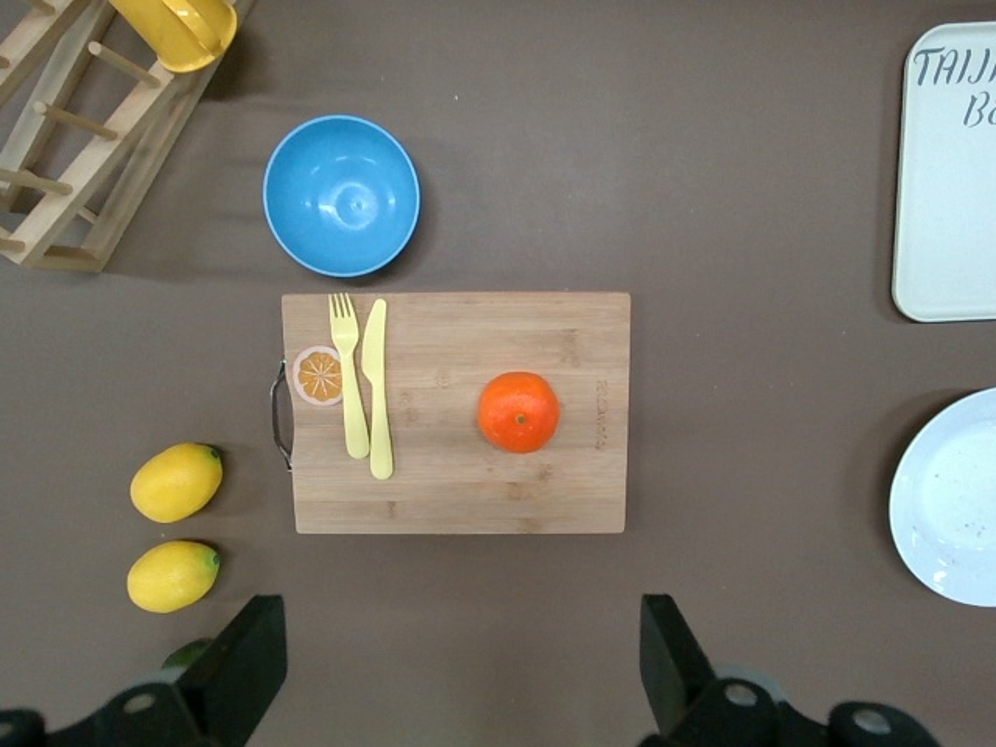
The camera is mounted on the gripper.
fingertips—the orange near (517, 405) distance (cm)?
36.1 cm
